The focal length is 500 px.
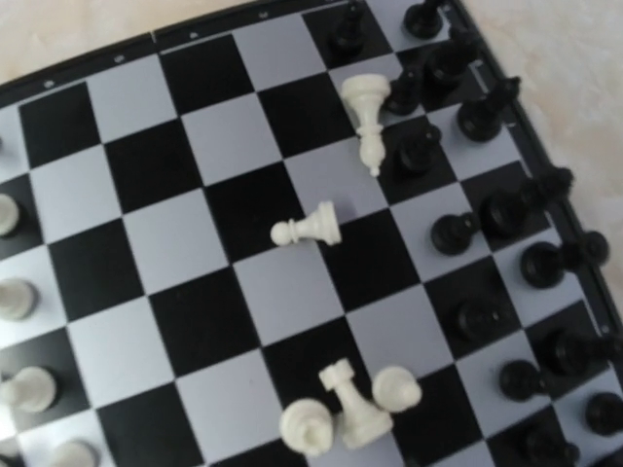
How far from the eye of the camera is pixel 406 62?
0.677ft

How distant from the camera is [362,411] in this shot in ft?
0.519

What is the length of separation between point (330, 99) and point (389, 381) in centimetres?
11.2

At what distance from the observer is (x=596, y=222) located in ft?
0.705

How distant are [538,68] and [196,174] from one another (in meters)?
0.178

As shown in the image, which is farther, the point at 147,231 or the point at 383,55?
the point at 383,55

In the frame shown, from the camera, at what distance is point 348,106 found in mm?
198

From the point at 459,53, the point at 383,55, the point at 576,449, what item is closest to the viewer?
the point at 576,449

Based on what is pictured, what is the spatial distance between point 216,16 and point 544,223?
0.165m

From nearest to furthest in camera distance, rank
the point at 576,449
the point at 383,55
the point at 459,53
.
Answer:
the point at 576,449
the point at 459,53
the point at 383,55

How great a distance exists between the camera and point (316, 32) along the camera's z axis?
0.207 meters

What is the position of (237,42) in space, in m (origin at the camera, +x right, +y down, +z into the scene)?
(-0.030, -0.081, 0.202)

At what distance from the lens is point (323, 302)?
178 mm

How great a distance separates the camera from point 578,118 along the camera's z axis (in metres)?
0.228

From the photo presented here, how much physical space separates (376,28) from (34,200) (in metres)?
0.160

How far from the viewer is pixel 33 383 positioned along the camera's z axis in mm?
154

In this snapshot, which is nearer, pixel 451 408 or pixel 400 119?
pixel 451 408

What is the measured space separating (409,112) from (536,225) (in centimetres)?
7.0

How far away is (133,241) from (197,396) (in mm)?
61

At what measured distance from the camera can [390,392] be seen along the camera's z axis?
0.530ft

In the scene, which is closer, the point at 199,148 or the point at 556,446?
the point at 556,446

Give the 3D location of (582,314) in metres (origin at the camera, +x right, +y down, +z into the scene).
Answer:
(0.112, 0.033, 0.186)

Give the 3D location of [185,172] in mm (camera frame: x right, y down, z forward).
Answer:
(-46, -23, 186)
